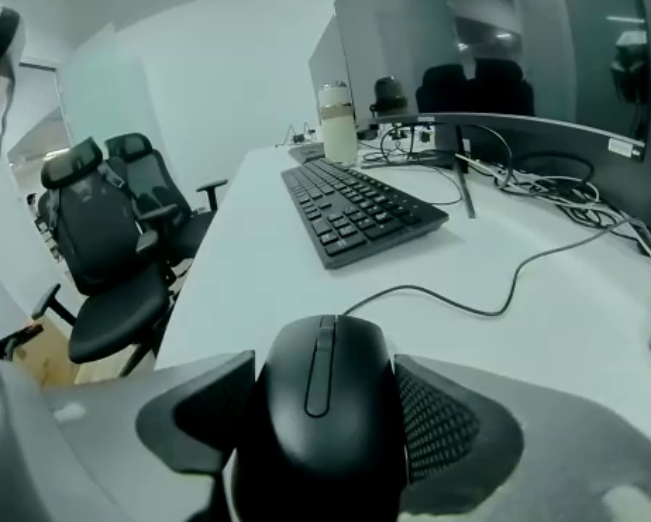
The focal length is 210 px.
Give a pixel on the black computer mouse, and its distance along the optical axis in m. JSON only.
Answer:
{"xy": [320, 428], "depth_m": 0.072}

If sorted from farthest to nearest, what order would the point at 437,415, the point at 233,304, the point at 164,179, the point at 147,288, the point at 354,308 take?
the point at 164,179 → the point at 147,288 → the point at 233,304 → the point at 354,308 → the point at 437,415

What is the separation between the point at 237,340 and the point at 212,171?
2327mm

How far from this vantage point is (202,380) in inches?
2.70

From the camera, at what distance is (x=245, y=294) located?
0.174 m

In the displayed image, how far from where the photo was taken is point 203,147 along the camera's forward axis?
5.885ft

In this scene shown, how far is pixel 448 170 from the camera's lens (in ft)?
1.233

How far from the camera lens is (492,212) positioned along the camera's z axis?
22.1cm

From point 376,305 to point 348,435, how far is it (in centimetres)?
8.6

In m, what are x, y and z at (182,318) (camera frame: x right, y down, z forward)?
(-0.122, 0.050, 0.160)

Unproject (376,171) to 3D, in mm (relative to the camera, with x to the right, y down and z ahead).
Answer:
(112, -193, 431)

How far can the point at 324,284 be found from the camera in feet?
0.556

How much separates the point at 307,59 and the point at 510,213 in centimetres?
248.1

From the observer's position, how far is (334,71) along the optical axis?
1.825 ft

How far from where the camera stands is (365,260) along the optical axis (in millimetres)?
185

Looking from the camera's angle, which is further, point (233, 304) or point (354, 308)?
point (233, 304)

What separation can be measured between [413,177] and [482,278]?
0.925 ft

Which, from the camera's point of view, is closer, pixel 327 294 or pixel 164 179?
pixel 327 294
